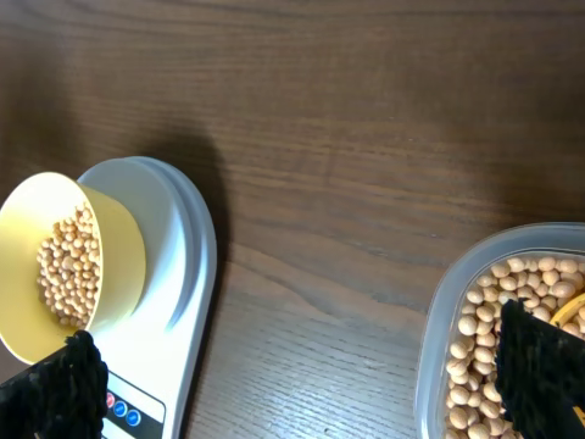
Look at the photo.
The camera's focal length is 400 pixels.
the bowl located at column 16, row 244 depth from viewpoint (centimetres) = 27.4
the spot at column 511, row 351 depth from viewpoint (centimetres) = 9.0
the spot at column 132, row 249 depth from viewpoint (centimetres) = 24.5
the spot at column 287, row 89 depth from viewpoint (centimetres) = 27.6
the spot at column 333, row 78 depth from viewpoint (centimetres) = 26.2
the spot at column 140, row 332 depth from viewpoint (centimetres) = 26.7
estimated depth of the spot at column 374, row 256 (centimetres) = 24.1
